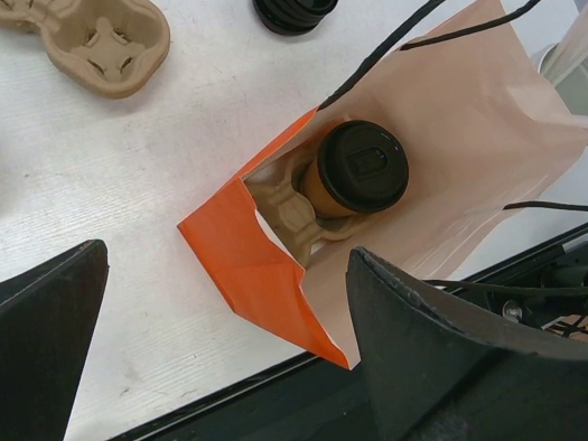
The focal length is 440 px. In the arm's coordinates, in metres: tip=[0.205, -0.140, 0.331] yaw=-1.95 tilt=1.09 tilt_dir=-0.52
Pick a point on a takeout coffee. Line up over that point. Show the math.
Takeout coffee: pixel (357, 175)
Going straight down, the gripper lands at: (155, 273)
Offset right in the image ≈ 0.161 m
Offset up in the image ≈ 0.085 m
Image right, in the arm's axes = (cos(yaw), sin(yaw)) = (cos(-1.95), sin(-1.95)) = (-0.370, -0.929)
Image up, in the arm's axes = (-sin(yaw), cos(yaw)) = (0.929, -0.370)
Move = offset right · image right + offset up · image up = 0.161 · (-0.370, -0.929) + 0.085 · (0.929, -0.370) = (0.019, -0.181) m
Target = tip + move = (0.205, -0.140) + (0.019, -0.181) = (0.224, -0.321) m
Distance to move = √(0.019² + (-0.181)²) = 0.182 m
Lined up before the move (within 0.02 m)? 0.182 ≥ 0.02, so no
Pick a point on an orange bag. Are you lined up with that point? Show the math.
Orange bag: pixel (486, 131)
Going straight down, the gripper lands at: (155, 273)
Offset right in the image ≈ 0.213 m
Offset up in the image ≈ 0.099 m
Image right, in the arm's axes = (cos(yaw), sin(yaw)) = (cos(-1.95), sin(-1.95)) = (-0.370, -0.929)
Image up, in the arm's axes = (-sin(yaw), cos(yaw)) = (0.929, -0.370)
Move = offset right · image right + offset up · image up = 0.213 · (-0.370, -0.929) + 0.099 · (0.929, -0.370) = (0.013, -0.235) m
Target = tip + move = (0.205, -0.140) + (0.013, -0.235) = (0.218, -0.375) m
Distance to move = √(0.013² + (-0.235)²) = 0.235 m
Lined up (within 0.02 m)? 0.235 ≥ 0.02, so no
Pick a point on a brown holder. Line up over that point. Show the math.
Brown holder: pixel (105, 36)
Going straight down, the gripper lands at: (155, 273)
Offset right in the image ≈ -0.064 m
Offset up in the image ≈ 0.238 m
Image right, in the arm's axes = (cos(yaw), sin(yaw)) = (cos(-1.95), sin(-1.95)) = (-0.370, -0.929)
Image up, in the arm's axes = (-sin(yaw), cos(yaw)) = (0.929, -0.370)
Move = offset right · image right + offset up · image up = -0.064 · (-0.370, -0.929) + 0.238 · (0.929, -0.370) = (0.245, -0.029) m
Target = tip + move = (0.205, -0.140) + (0.245, -0.029) = (0.450, -0.169) m
Distance to move = √(0.245² + (-0.029)²) = 0.247 m
Lined up before the move (within 0.02 m)? 0.247 ≥ 0.02, so no
